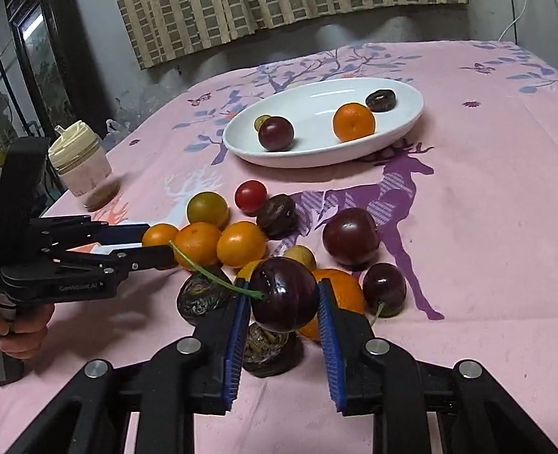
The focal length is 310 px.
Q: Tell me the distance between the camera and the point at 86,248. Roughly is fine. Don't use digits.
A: thirty-three centimetres
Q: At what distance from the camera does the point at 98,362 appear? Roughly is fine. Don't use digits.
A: seven centimetres
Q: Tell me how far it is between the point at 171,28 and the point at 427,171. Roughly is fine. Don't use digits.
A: one hundred twenty-nine centimetres
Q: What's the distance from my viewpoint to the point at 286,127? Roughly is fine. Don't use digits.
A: thirty-four centimetres
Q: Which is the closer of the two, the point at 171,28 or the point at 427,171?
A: the point at 427,171
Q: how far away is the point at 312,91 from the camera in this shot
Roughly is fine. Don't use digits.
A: forty-six centimetres
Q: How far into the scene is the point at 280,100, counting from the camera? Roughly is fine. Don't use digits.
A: forty-six centimetres
